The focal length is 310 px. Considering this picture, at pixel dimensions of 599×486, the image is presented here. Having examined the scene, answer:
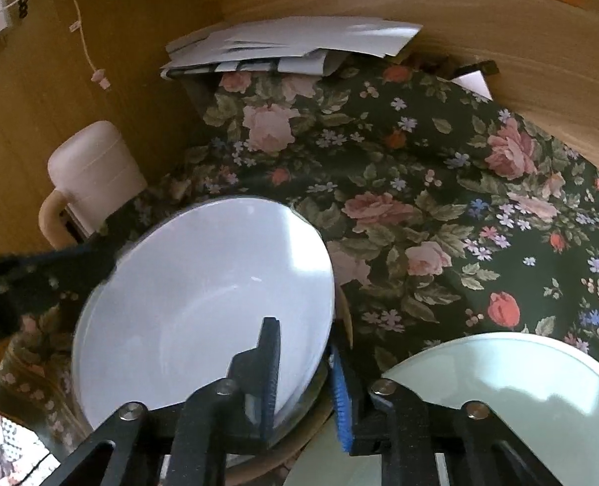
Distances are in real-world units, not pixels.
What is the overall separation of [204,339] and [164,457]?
101 mm

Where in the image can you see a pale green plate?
(567, 438)

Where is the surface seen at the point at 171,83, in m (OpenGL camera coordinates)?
(-0.161, 0.203, -0.327)

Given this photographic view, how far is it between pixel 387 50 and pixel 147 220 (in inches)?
10.15

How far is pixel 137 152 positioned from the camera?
0.311 meters

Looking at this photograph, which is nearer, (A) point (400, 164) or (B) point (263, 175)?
(A) point (400, 164)

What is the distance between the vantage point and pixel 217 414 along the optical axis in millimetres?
65

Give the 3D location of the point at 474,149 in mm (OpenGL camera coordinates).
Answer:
(158, 86, -238)

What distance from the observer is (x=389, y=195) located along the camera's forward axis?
27.1cm

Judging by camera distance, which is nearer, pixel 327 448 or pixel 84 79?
pixel 327 448

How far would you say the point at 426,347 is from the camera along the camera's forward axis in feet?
0.555

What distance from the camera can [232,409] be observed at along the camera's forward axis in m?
0.069

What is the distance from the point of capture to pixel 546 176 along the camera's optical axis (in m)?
0.235

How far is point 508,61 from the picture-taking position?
230mm

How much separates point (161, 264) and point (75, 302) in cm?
13.3

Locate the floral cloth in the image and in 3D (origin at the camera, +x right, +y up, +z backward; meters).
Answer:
(455, 222), at (0.130, 0.018, -0.232)

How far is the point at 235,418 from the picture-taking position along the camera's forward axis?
0.067 m

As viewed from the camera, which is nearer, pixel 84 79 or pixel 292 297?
pixel 292 297

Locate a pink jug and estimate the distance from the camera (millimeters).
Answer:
(92, 177), 221 millimeters

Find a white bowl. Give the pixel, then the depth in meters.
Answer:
(206, 303), 0.174 meters

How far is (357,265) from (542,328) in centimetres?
14.5
